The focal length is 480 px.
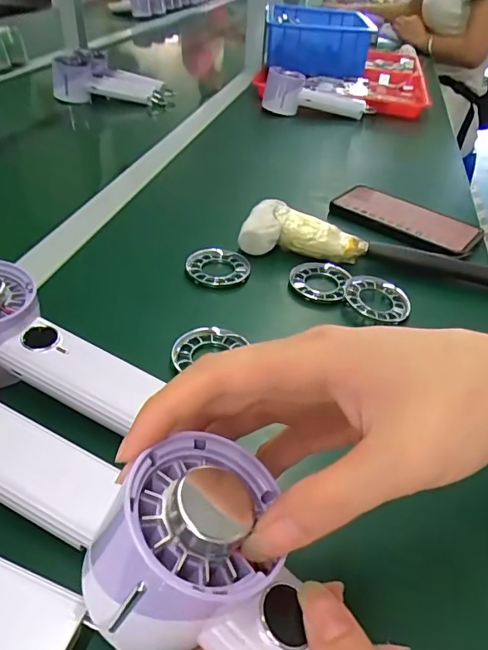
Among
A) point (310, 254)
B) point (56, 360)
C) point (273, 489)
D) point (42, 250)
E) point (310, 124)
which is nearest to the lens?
point (273, 489)

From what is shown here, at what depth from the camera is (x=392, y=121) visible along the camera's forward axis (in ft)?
2.868

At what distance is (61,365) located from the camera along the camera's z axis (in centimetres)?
28.9

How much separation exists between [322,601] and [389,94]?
1110 millimetres

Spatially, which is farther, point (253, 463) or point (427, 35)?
point (427, 35)

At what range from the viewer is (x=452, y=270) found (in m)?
0.451

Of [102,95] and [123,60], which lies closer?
[102,95]

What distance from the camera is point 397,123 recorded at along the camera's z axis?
0.873m

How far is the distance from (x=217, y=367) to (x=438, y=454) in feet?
0.268

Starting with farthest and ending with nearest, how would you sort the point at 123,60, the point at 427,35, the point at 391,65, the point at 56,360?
the point at 123,60
the point at 427,35
the point at 391,65
the point at 56,360

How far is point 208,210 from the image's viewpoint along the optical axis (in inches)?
20.87

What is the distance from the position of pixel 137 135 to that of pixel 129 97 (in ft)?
0.249

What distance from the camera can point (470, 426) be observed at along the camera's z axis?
0.167m

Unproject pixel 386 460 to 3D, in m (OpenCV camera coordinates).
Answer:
(0.048, 0.046, 0.163)

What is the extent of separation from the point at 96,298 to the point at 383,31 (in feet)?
5.252

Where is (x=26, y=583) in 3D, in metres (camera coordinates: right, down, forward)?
(-0.092, 0.109, 0.203)

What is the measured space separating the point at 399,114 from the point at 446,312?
22.75 inches

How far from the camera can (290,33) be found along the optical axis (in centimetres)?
87.8

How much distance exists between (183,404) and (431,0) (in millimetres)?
1660

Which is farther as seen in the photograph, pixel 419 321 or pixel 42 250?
pixel 419 321

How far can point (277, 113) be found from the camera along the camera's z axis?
2.709 feet

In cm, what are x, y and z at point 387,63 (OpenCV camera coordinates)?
(36.5, -66.7, 123.3)

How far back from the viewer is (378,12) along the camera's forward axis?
170.7 cm
